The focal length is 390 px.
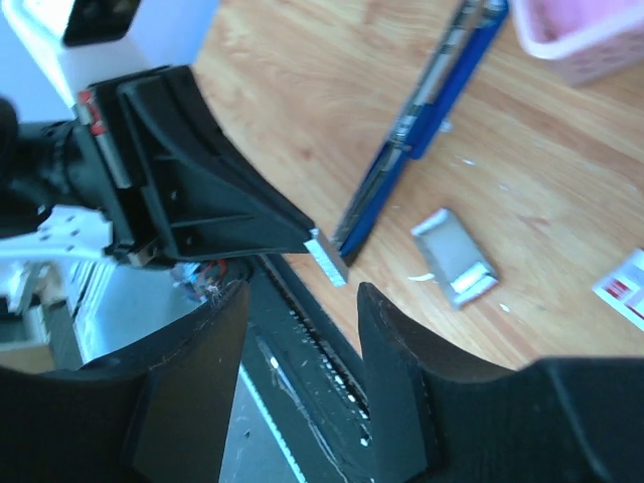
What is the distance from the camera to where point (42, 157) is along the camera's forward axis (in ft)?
0.73

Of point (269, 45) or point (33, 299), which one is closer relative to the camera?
point (269, 45)

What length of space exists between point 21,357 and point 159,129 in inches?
171.66

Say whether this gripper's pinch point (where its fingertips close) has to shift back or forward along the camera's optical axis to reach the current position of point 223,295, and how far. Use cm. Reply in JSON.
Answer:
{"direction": "back", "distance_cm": 2.5}

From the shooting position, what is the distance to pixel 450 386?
47 mm

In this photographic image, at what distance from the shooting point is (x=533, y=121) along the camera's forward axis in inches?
12.03

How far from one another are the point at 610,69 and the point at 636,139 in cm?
5.3

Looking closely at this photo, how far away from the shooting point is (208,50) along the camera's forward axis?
0.64 meters

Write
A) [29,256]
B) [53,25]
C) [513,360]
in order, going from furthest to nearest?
[29,256]
[513,360]
[53,25]

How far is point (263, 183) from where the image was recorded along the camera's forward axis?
0.720 feet

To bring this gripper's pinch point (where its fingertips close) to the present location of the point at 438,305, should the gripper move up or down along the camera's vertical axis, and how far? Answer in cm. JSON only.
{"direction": "down", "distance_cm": 4.0}

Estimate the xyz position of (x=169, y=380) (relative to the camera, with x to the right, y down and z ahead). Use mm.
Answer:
(-27, 25, 69)

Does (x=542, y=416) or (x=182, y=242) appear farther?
(x=182, y=242)

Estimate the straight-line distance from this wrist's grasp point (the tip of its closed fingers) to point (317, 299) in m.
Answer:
0.30

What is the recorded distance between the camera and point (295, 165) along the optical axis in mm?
484

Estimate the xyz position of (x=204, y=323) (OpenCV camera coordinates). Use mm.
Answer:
(-29, 21, 98)

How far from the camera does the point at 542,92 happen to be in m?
0.30

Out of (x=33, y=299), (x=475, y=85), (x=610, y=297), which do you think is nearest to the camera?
(x=610, y=297)

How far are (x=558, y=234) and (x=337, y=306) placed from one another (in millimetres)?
222

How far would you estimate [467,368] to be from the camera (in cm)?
6.9

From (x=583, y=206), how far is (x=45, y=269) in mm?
1438

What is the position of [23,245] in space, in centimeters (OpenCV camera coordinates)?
(-32.3, 0.7, 42.4)

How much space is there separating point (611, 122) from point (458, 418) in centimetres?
30.8

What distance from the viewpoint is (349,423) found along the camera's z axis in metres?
0.40

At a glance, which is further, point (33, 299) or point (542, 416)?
point (33, 299)

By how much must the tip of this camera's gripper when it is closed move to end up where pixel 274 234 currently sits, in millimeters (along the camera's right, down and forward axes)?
(-19, -22, 71)

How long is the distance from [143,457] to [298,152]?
441 mm
